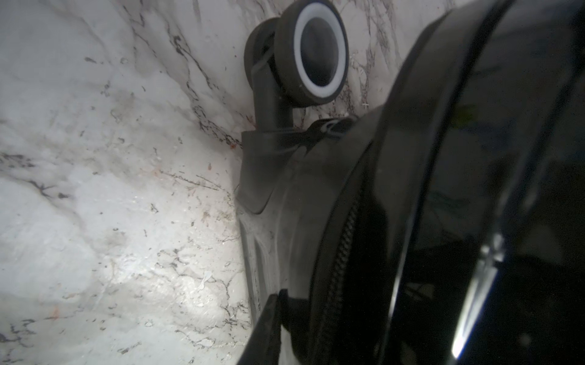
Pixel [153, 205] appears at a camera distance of 13.2 centimeters.
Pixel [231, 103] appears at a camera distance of 14.5 centimeters.
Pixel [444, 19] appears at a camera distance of 6.2 centimeters.
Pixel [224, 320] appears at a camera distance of 17.9 centimeters.
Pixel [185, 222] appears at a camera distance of 14.5 centimeters.
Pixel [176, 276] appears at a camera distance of 14.9 centimeters.
